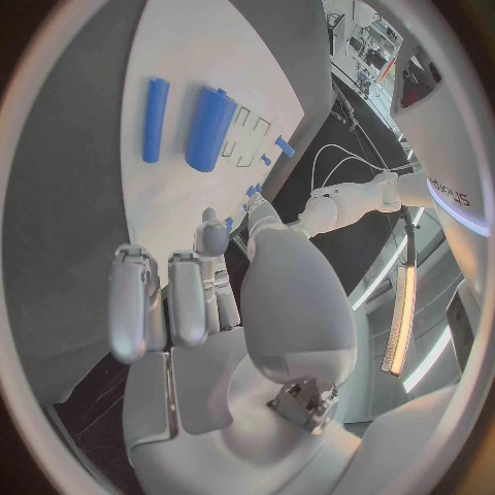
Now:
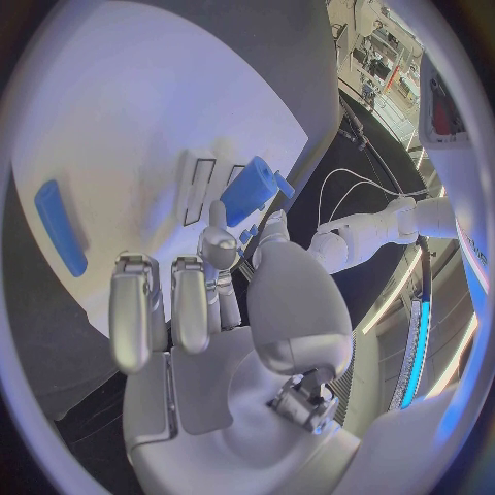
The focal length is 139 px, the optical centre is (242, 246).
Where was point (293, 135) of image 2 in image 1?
[293, 107]
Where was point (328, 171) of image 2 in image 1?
[321, 145]
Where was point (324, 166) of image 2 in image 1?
[318, 141]
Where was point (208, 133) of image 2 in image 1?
[246, 93]
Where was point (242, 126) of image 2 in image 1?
[264, 94]
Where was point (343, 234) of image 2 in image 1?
[334, 197]
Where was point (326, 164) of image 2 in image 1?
[320, 139]
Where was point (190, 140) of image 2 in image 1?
[236, 95]
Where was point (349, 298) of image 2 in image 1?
[339, 268]
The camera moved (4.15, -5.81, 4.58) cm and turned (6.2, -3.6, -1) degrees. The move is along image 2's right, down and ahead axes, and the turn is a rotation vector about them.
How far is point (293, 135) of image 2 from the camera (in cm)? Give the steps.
Match in image 1: (293, 107)
Lens distortion: too large to triangulate
Estimated depth ≈ 19.9 cm
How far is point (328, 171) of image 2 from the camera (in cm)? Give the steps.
Match in image 1: (321, 145)
Lens distortion: too large to triangulate
Estimated depth ≈ 58.3 cm
